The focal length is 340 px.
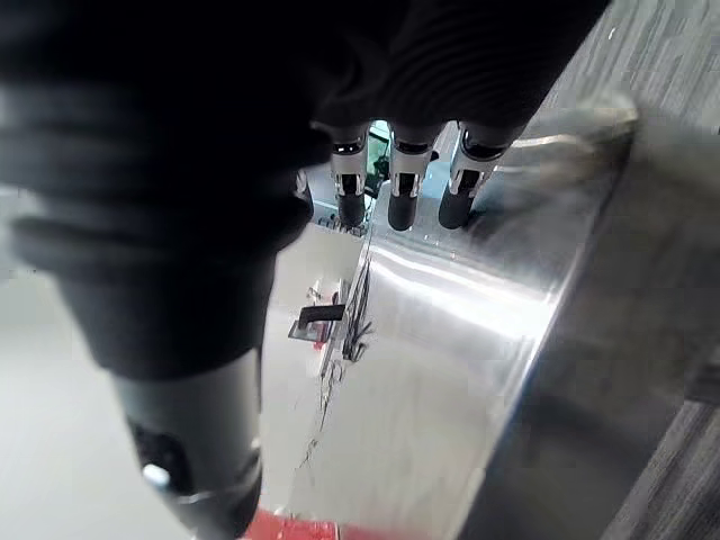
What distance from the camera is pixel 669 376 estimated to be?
0.113 metres

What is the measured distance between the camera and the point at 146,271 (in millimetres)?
49

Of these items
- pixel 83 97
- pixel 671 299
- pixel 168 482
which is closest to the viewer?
pixel 83 97

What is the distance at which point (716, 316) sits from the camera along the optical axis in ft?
0.357

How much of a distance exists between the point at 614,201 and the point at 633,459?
0.092 meters

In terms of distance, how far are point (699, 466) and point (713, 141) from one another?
0.781m

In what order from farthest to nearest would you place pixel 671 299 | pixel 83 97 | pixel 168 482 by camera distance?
pixel 671 299
pixel 168 482
pixel 83 97

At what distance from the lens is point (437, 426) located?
205mm

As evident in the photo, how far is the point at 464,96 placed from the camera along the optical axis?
3.02 inches

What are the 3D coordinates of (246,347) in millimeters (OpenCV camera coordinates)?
(-19, 12, 64)

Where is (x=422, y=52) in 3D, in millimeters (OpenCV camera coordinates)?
(14, -45, 67)

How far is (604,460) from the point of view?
120 mm

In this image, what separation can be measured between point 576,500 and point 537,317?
0.067m

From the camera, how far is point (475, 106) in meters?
0.080

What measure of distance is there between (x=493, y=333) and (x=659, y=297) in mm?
61

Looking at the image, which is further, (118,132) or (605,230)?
(605,230)

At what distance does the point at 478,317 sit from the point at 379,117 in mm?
119

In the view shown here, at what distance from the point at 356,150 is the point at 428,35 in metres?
0.078

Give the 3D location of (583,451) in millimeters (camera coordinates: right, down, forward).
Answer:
(84, 61, 122)

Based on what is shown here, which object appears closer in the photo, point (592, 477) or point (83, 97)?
point (83, 97)

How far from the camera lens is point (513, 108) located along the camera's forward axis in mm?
83

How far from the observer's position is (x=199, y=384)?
61 mm

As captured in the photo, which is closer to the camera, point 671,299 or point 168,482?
point 168,482
